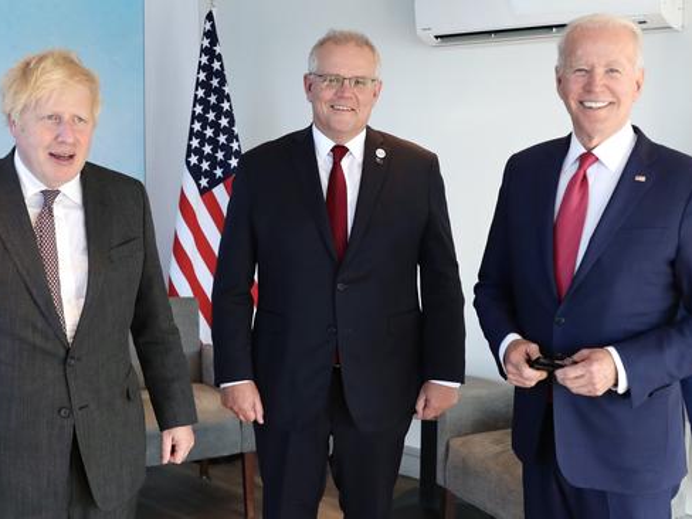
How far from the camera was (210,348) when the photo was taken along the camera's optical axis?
4.47 meters

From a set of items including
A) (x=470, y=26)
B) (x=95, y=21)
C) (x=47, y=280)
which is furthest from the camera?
(x=95, y=21)

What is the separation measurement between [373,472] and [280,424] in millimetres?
286

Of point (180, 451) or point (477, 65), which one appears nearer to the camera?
point (180, 451)

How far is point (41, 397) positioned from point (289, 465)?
808 millimetres

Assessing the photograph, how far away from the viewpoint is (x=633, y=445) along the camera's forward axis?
2.01 metres

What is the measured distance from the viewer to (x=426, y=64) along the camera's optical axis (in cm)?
446

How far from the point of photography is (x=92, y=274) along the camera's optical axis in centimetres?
192

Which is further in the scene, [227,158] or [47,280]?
[227,158]

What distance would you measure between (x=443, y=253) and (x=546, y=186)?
0.42 meters

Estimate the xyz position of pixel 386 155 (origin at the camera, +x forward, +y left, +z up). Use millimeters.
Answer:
(2497, -111, 287)

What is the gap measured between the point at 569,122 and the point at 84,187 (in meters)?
2.58

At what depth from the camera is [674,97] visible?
3.69 m

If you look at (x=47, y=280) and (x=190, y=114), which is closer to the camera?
(x=47, y=280)

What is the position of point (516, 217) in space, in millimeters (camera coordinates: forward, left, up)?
(2215, -414, 102)

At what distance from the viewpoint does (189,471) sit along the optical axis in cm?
473

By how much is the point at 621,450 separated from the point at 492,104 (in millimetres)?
2506

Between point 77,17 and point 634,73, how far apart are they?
3.53m

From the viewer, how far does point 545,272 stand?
6.87 ft

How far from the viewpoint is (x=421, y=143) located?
4522 mm

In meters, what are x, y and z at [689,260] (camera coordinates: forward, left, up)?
(1.96, -0.73, 0.00)

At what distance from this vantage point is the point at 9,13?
4.43 metres

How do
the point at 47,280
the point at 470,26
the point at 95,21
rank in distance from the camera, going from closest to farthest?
the point at 47,280
the point at 470,26
the point at 95,21
